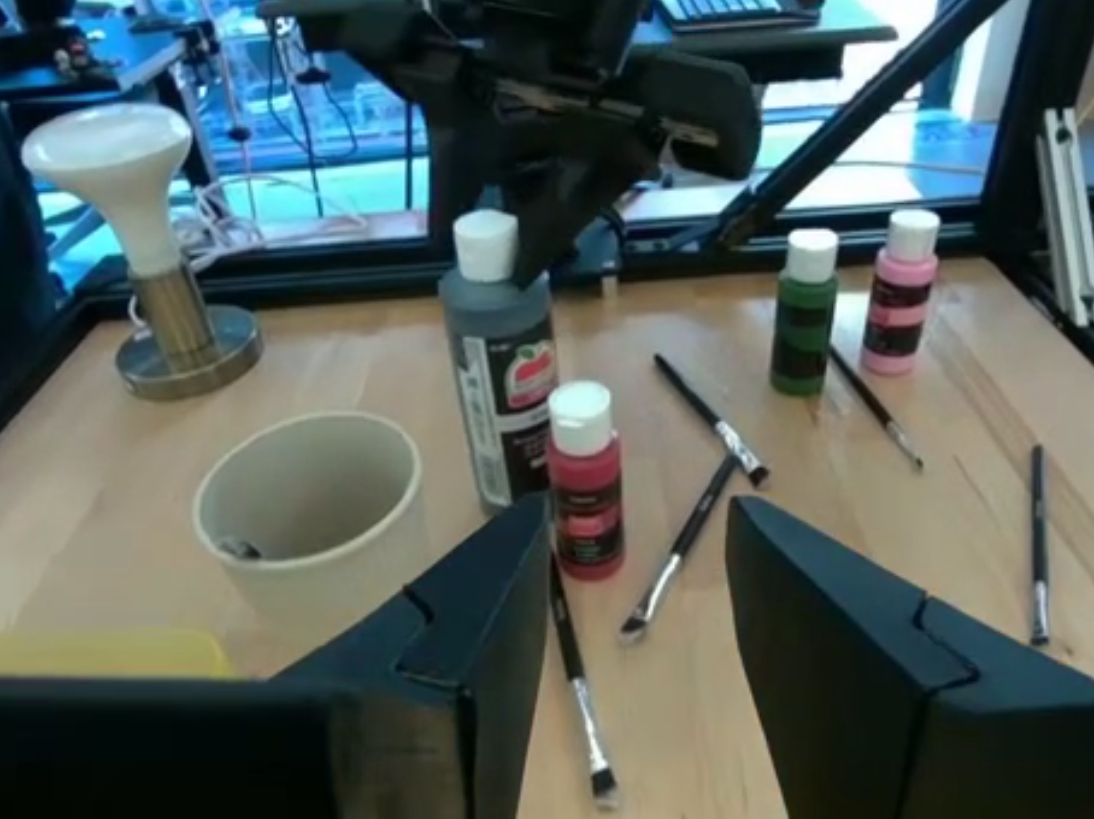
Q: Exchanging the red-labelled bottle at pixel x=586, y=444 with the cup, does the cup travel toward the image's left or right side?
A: right
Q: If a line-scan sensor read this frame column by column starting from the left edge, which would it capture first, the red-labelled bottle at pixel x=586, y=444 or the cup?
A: the cup
